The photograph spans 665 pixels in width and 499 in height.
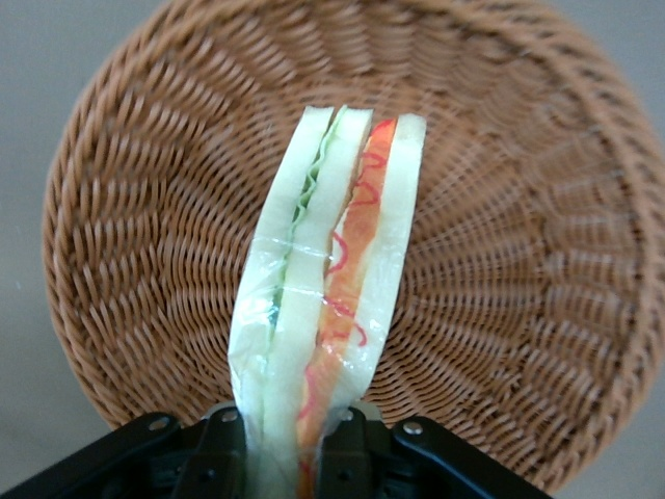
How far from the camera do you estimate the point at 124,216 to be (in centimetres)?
21.1

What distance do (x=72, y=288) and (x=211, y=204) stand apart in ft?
0.266

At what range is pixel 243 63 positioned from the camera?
0.608 ft

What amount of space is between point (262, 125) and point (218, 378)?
156 mm

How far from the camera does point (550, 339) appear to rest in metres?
0.218

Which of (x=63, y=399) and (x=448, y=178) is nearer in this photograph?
(x=448, y=178)

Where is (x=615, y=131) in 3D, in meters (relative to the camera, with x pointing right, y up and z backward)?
(0.108, 0.048, -0.154)

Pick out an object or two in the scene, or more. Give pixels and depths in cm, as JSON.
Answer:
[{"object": "basket", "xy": [520, 260], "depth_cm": 21.5}, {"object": "sandwich", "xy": [327, 281], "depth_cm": 12.1}]

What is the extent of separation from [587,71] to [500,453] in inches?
7.59

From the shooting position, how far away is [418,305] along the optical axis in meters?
0.227

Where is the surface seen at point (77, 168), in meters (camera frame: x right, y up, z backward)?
(-0.117, 0.039, -0.181)

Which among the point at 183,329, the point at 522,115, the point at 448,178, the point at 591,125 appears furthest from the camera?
the point at 183,329

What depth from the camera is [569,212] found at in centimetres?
19.3

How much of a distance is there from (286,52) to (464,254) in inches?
5.28

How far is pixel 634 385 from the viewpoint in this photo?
183 mm

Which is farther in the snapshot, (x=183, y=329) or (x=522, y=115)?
(x=183, y=329)

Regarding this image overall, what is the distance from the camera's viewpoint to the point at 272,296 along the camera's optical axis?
11.9cm

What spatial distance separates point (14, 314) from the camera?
271 mm
